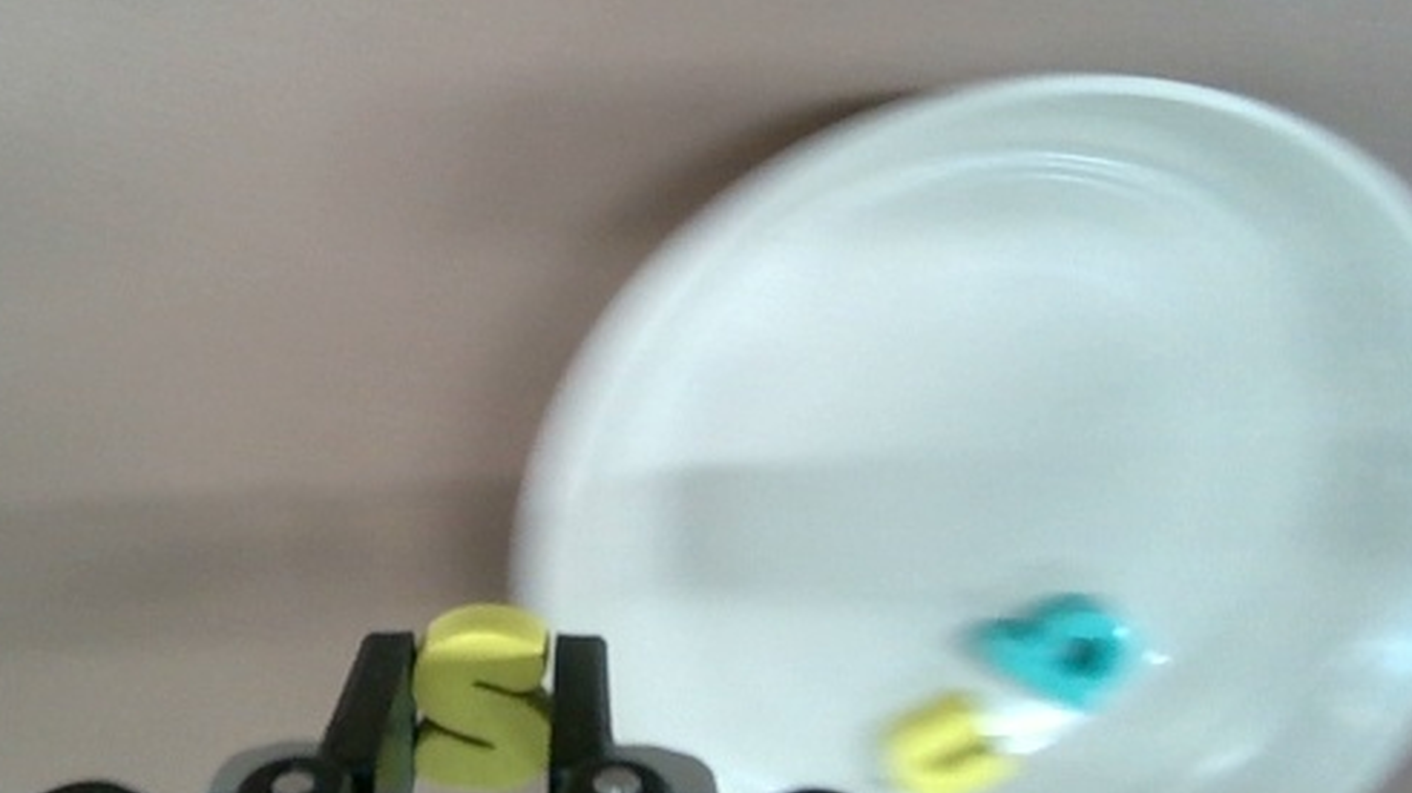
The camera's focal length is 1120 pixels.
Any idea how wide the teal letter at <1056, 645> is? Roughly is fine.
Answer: 30mm
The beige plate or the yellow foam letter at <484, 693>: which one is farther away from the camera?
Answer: the beige plate
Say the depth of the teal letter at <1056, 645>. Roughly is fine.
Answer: 248mm
